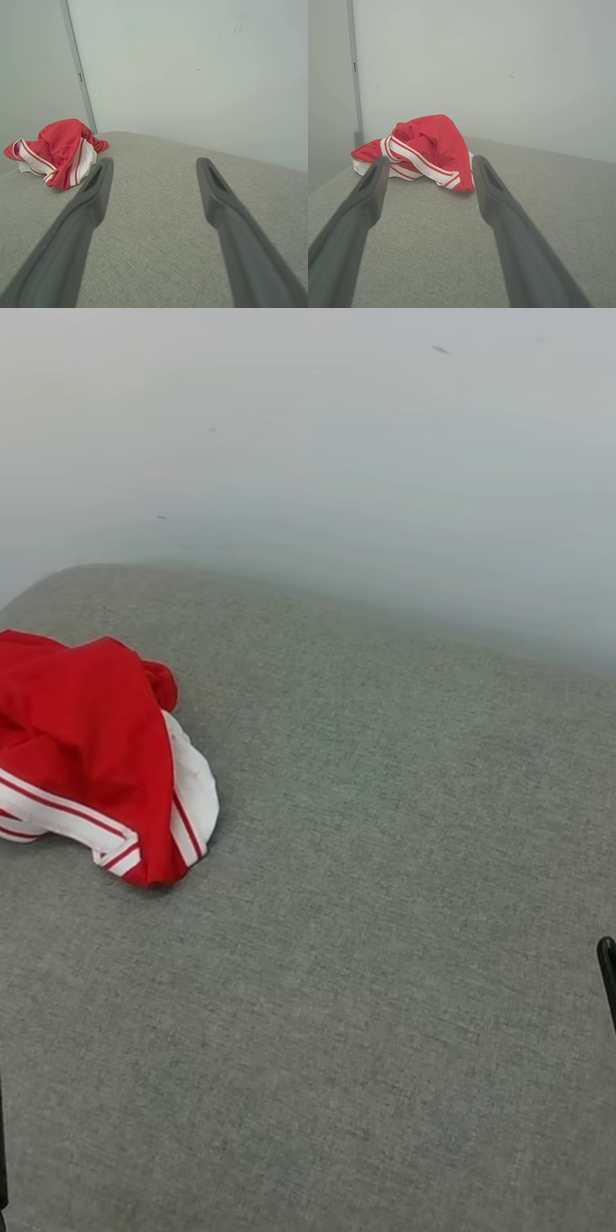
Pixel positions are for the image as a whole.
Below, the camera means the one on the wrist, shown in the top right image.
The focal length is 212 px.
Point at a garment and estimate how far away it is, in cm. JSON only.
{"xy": [422, 152], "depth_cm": 34.8}
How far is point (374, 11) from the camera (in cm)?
73.1
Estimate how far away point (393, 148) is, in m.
0.339
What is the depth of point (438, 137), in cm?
36.3
